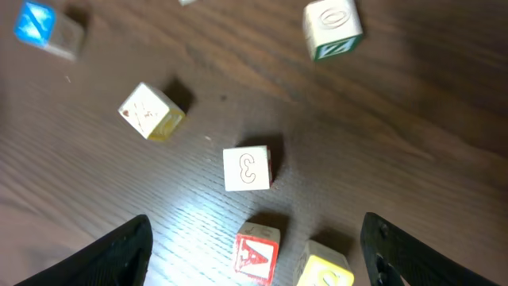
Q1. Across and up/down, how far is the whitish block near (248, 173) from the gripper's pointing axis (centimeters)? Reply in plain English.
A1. To line the gripper up with the whitish block near (248, 173) in its own frame, it should move 0.3 cm to the left and 2.0 cm down.

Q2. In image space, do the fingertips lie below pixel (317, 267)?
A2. No.

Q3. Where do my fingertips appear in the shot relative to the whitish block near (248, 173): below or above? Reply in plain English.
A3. In the shot, the fingertips are below the whitish block near (248, 173).

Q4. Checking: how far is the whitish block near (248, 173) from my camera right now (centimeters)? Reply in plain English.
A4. Relative to the camera, the whitish block near (248, 173) sits at a depth of 17.3 cm.

